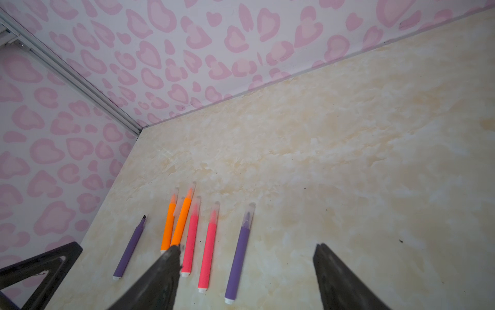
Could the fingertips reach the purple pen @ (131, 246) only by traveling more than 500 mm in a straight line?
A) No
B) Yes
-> A
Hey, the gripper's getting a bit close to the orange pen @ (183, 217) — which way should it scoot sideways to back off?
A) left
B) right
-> B
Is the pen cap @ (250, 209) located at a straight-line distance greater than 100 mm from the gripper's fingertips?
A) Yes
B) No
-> A
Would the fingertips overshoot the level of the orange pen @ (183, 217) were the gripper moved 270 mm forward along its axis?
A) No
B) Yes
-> B
